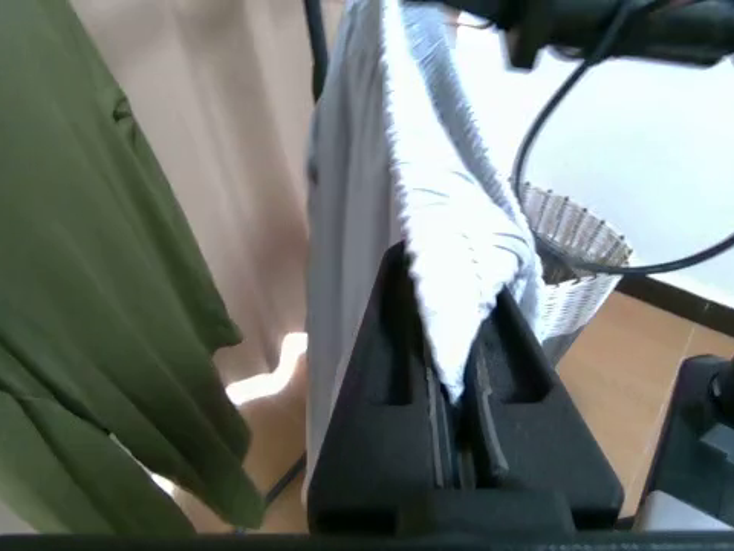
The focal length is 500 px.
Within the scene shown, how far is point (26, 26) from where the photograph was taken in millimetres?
378

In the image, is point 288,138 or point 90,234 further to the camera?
point 288,138

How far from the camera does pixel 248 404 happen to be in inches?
45.41

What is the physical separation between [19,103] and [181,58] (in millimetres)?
370

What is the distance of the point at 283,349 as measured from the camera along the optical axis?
117.9cm

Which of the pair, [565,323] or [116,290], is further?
[565,323]

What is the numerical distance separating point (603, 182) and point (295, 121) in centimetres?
88.6

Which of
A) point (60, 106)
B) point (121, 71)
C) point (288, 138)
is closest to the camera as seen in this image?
point (60, 106)

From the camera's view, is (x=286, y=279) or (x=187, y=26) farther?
(x=286, y=279)

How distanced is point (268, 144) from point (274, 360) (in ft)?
1.652

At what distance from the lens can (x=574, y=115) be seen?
1.267 m

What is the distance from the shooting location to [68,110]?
1.409 ft

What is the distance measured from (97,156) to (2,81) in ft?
0.289

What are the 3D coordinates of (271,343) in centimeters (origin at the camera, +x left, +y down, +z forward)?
(21.4, 15.4, 113.4)

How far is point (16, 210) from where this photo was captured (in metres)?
0.449

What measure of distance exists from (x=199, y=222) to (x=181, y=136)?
15.0 centimetres

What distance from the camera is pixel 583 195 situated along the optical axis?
1390mm

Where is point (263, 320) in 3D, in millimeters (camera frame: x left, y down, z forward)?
(220, 97, 1080)

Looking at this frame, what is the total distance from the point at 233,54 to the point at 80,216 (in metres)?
0.430

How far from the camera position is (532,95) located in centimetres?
128.0

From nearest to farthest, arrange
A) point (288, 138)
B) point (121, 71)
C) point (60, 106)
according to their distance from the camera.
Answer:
point (60, 106)
point (121, 71)
point (288, 138)

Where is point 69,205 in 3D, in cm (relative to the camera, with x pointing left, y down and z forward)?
(27.2, -6.4, 46.8)

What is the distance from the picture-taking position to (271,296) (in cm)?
107.3
